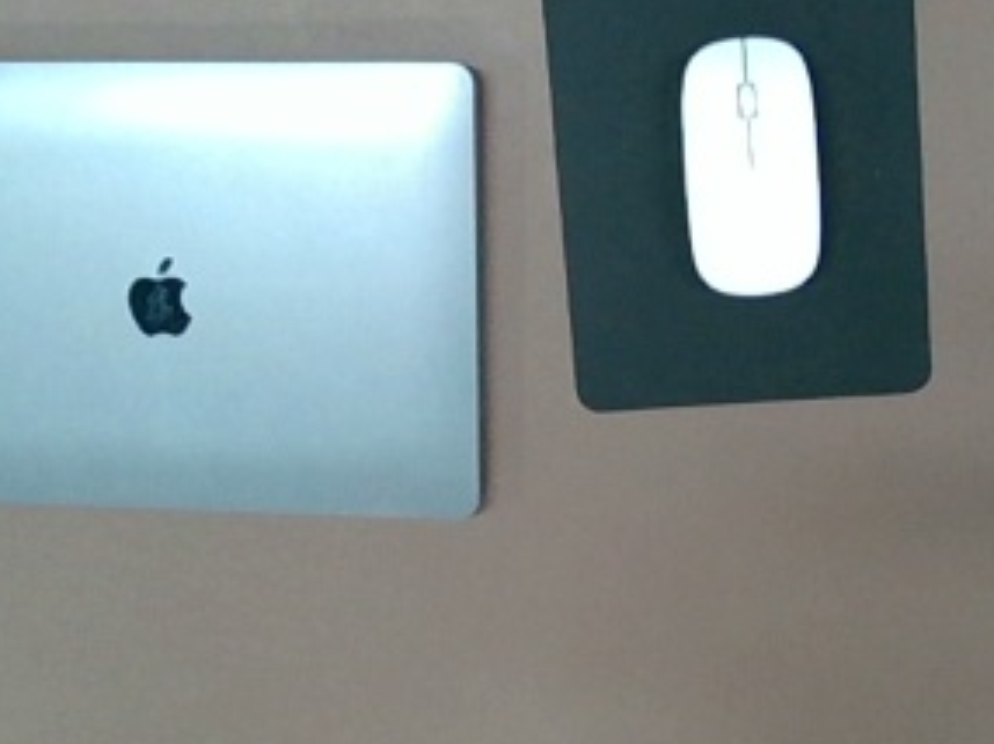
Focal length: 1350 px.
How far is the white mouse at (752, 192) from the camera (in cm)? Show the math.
True span ≈ 11.2 cm
Opposite edges: (742, 40), (759, 293)
Span in the image = √((759 - 742)² + (293 - 40)²) = 254 px
Depth = focal length × true span / span in the image = 1350 × 11.2 / 254 = 59.5 cm
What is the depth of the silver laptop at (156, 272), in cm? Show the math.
True span ≈ 21.0 cm
Opposite edges: (156, 64), (156, 505)
Span in the image = 505 - 64 = 441 px
Depth = focal length × true span / span in the image = 1350 × 21.0 / 441 = 64.3 cm
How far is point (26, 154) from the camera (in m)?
0.628
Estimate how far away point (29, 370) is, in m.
0.646
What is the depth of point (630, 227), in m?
0.619
